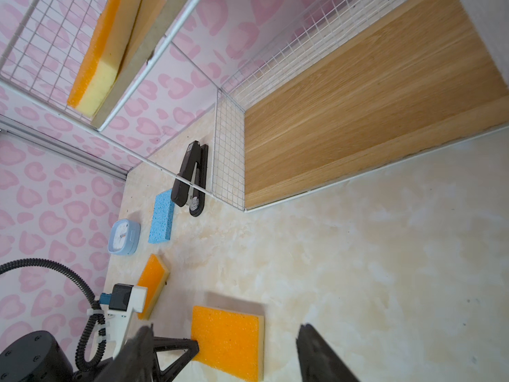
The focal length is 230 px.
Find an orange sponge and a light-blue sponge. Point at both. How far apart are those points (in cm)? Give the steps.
Orange sponge: at (229, 333), depth ≈ 31.8 cm
Light-blue sponge: at (162, 215), depth ≈ 55.3 cm
Offset across the image ≈ 21.1 cm
Depth offset = 55.3 - 31.8 = 23.5 cm
Distance = √(offset across the image² + depth offset²) = √(21.1² + 23.5²) = 31.6 cm
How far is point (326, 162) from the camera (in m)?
0.295
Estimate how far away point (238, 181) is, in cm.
42.2
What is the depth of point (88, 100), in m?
0.190
